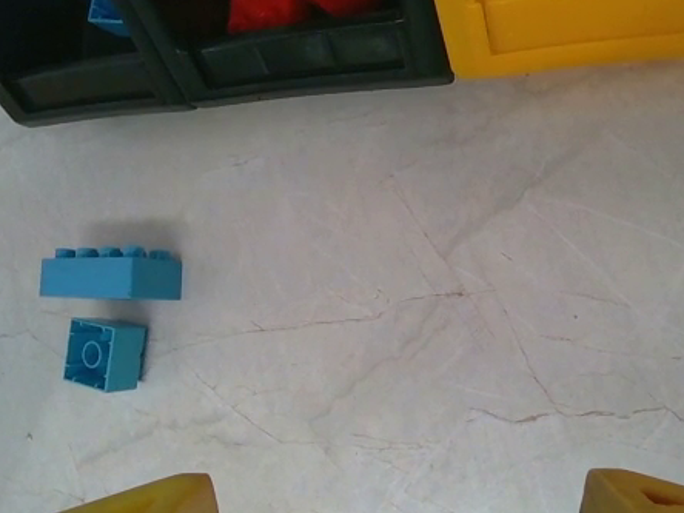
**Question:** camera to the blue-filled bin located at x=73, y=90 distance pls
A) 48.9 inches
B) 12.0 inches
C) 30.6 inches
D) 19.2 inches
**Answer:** B)

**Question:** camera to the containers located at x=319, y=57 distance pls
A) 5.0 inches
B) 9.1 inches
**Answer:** B)

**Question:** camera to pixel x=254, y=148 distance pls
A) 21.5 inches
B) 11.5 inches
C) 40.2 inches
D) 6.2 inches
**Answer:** B)

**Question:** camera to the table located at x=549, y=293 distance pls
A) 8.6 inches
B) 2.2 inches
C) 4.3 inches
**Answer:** A)

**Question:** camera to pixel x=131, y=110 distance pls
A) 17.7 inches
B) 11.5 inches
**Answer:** B)

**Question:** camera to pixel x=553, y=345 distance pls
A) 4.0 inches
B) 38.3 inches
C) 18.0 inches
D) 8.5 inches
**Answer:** D)

